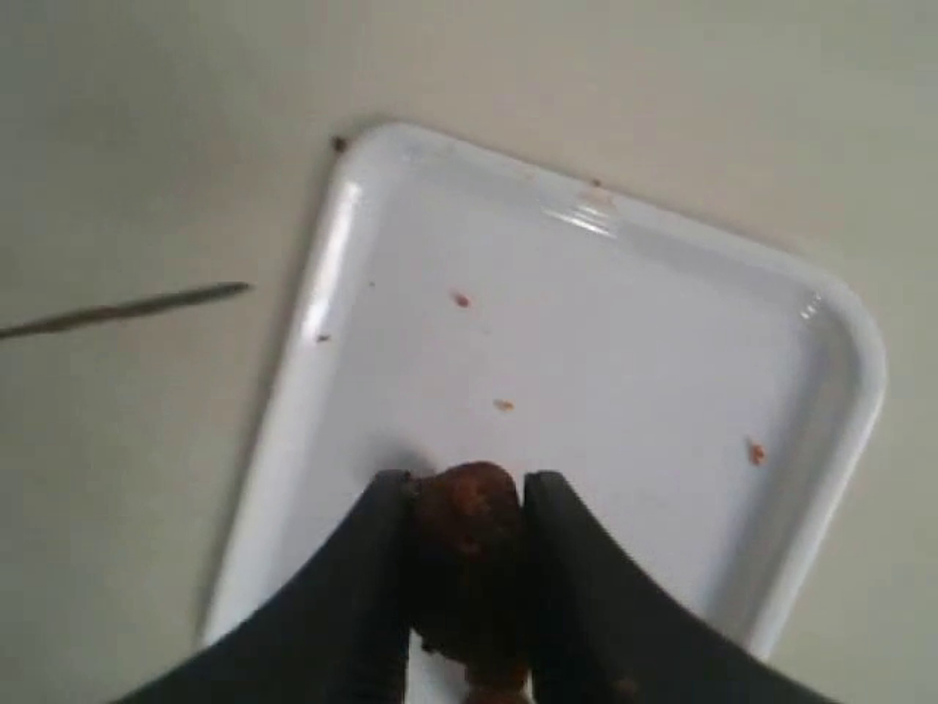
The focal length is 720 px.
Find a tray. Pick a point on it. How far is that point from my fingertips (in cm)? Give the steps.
Where the fingertips would meet: at (463, 514), depth ≈ 12.0 cm
Tray: at (500, 308), depth ≈ 25.2 cm
Forward = object depth − fingertip depth = 25.2 − 12.0 = 13.2 cm
Right of the fingertips ≈ 1.2 cm
Down from the fingertips ≈ -3.7 cm
Straight-line distance = √(forward² + right² + down²) = √(13.2² + 1.2² + (-3.7)²) = 13.8 cm
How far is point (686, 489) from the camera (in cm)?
22.3
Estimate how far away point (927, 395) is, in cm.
19.6
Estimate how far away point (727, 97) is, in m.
0.219
